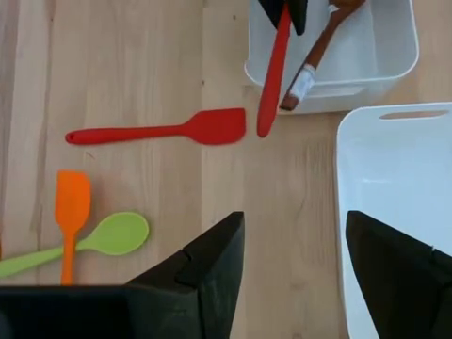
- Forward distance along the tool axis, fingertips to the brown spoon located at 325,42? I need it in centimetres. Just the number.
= 21.7
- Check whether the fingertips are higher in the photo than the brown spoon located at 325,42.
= no
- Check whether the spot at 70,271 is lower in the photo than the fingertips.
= yes
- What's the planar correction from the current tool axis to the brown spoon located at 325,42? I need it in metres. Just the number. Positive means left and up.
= [-0.046, 0.069]
